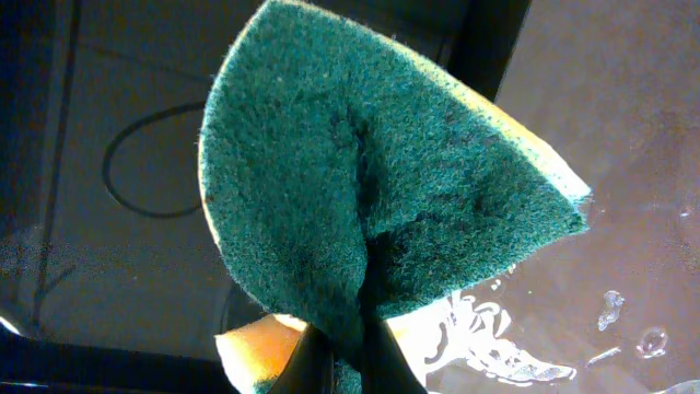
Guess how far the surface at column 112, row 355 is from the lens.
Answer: 16.4 cm
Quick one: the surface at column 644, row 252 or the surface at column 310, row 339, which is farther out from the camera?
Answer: the surface at column 644, row 252
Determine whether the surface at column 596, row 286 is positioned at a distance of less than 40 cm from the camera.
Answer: yes
